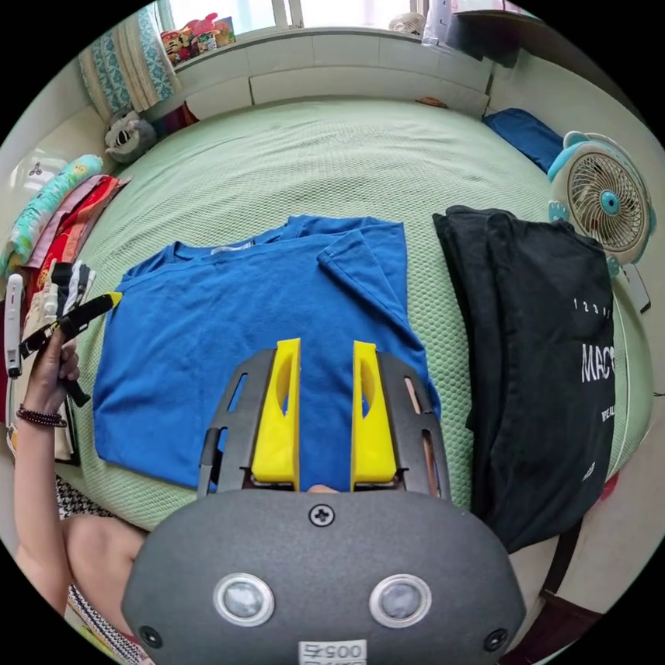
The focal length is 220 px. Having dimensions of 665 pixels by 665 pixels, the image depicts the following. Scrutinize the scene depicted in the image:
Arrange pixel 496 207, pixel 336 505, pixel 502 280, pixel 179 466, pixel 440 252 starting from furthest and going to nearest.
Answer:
pixel 496 207 > pixel 440 252 > pixel 179 466 > pixel 502 280 > pixel 336 505

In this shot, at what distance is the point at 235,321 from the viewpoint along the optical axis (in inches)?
8.44

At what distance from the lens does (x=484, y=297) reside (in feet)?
0.480

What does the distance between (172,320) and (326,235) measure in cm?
21.1

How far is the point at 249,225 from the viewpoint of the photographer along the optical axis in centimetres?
26.9

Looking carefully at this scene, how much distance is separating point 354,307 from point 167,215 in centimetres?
40.1

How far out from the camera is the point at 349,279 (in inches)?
8.01

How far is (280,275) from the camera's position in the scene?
0.752 ft

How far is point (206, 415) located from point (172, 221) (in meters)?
0.338

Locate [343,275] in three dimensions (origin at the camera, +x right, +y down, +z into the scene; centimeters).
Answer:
(1.1, -5.5, 20.6)

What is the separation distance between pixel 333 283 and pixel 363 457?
6.98 inches

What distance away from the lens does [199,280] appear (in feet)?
0.787

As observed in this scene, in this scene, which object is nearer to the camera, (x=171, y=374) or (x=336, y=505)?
(x=336, y=505)

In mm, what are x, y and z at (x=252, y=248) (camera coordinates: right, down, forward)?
(-98, -105, 248)

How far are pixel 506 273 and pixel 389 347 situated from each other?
116 millimetres

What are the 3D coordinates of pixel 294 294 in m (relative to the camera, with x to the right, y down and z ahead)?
(-0.038, -0.040, 0.219)

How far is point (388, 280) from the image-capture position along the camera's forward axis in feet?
0.678

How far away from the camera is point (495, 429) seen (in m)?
0.113

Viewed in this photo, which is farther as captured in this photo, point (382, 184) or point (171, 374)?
point (382, 184)

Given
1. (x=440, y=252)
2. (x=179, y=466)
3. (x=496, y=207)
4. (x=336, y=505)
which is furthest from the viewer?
(x=496, y=207)

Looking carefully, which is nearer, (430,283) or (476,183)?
(430,283)

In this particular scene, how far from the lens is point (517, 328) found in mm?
123

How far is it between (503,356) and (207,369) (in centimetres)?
25.6
